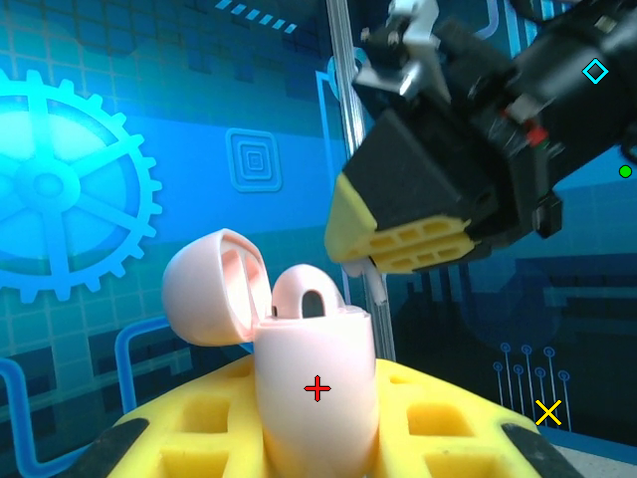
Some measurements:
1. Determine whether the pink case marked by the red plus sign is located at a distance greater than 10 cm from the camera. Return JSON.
{"value": false}
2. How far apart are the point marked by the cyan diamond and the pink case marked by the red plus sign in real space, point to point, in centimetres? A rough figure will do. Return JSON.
{"value_cm": 16}
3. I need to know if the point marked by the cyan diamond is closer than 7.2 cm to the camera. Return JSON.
{"value": false}
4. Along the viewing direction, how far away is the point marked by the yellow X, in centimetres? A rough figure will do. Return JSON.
{"value_cm": 68}
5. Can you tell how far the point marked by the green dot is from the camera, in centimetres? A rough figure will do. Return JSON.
{"value_cm": 57}
